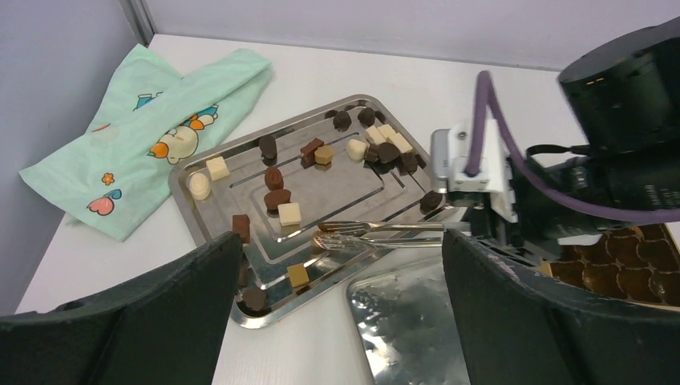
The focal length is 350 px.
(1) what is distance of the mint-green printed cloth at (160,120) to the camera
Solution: 47.6 centimetres.
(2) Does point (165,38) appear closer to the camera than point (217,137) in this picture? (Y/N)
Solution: N.
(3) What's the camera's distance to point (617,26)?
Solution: 64.6 centimetres.
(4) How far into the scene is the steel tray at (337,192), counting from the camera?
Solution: 48.7 centimetres.
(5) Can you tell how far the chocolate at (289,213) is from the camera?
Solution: 44.6 centimetres.
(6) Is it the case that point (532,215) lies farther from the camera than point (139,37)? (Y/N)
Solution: N.
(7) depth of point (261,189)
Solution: 47.7 centimetres.
